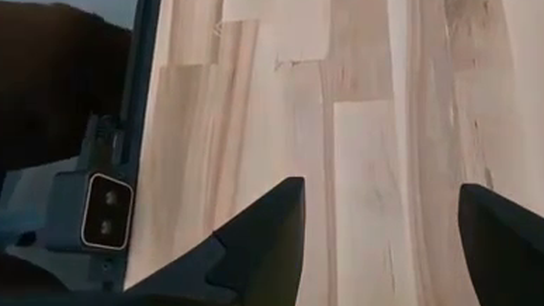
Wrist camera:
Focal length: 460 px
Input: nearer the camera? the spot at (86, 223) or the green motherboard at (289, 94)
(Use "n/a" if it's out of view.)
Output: n/a
